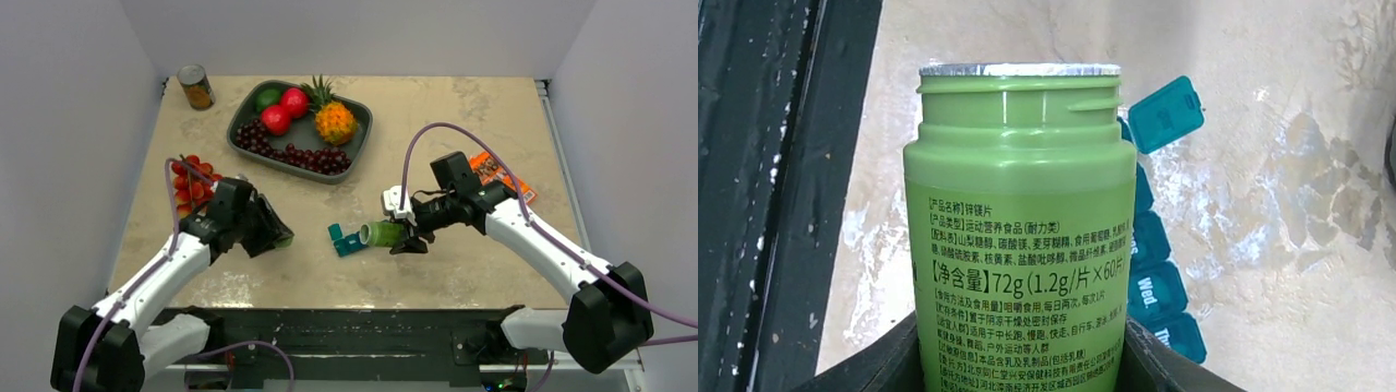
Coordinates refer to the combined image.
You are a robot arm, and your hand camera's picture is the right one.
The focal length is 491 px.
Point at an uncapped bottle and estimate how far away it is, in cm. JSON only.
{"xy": [1018, 216], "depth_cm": 8.6}
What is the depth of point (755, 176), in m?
0.278
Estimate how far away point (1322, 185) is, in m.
0.292
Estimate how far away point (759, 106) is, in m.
0.282
